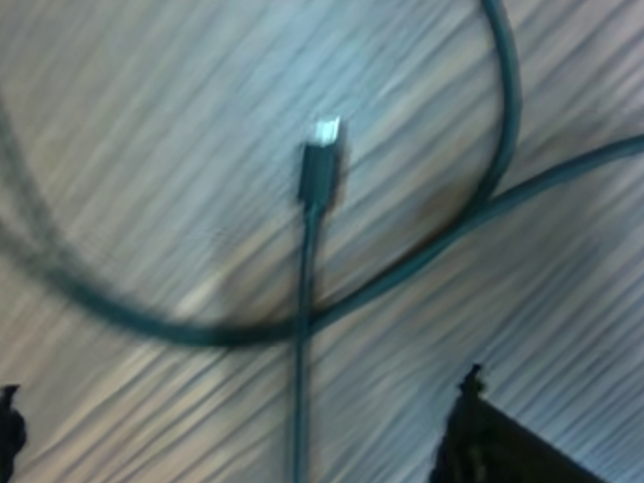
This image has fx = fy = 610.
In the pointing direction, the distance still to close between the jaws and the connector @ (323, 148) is 10.0 centimetres.
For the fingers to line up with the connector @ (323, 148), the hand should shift 2.6 centimetres to the right.
